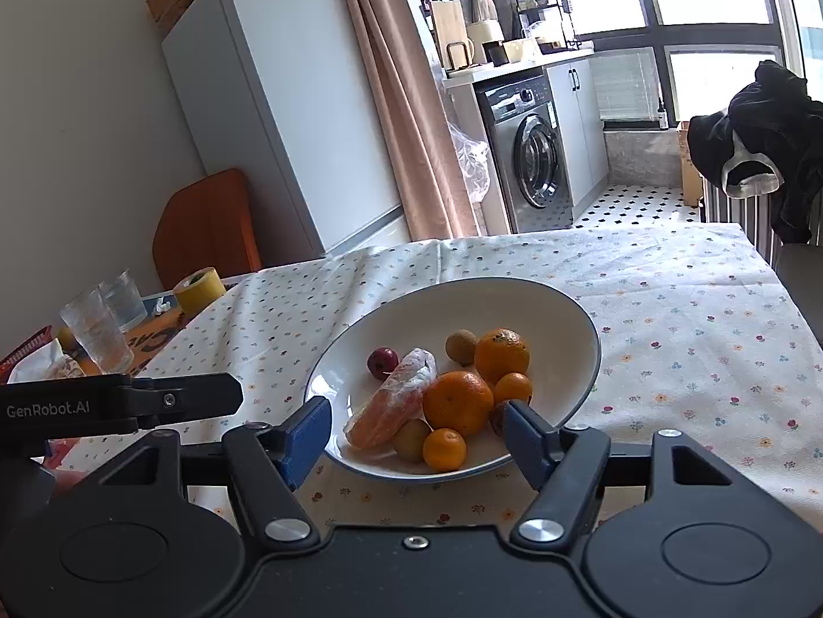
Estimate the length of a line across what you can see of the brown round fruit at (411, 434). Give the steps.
True size ≈ 2.7 cm
Edges: (404, 460), (417, 418)
Size in the image = √((417 - 404)² + (460 - 418)²) = 44 px
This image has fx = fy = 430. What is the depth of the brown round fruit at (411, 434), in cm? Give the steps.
Distance from the camera = focal length × true size / size in the image = 430 × 2.7 / 44 = 26.4 cm
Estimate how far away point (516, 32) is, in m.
2.397
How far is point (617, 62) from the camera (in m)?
2.240
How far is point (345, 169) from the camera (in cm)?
117.6
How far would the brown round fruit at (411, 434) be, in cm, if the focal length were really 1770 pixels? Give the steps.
Distance from the camera = focal length × true size / size in the image = 1770 × 2.7 / 44 = 108.6 cm
